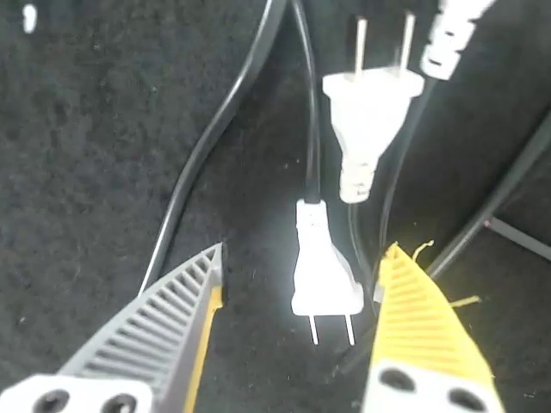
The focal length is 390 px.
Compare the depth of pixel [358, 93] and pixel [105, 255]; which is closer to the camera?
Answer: Pixel [358, 93]
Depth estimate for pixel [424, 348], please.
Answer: 0.085 m
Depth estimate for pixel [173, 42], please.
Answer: 0.104 m
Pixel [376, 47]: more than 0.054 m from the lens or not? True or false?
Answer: True
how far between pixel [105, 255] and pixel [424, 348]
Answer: 0.103 m
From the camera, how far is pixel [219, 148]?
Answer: 0.116 m
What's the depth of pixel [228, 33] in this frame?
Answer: 0.103 m
